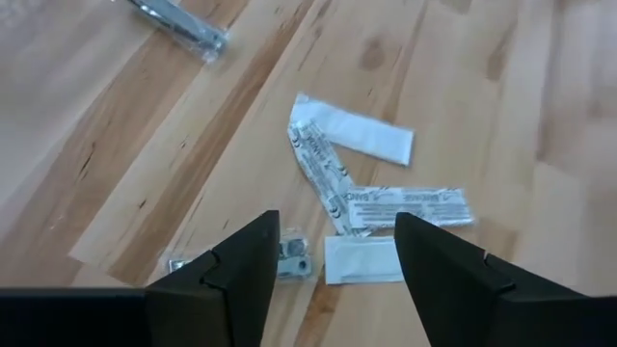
(1) Robot, how far up or down in your own frame do you need to shift to line up with the crinkled silvery packet at [289, 259]?
Solution: 5.4cm down
(2) How should I move, left or right, to get my gripper in line with the crinkled silvery packet at [289, 259]?
Solution: left
(3) Robot, how far forward along the gripper's pointing direction is the crinkled silvery packet at [289, 259] from your fingertips?
Solution: 5.9cm
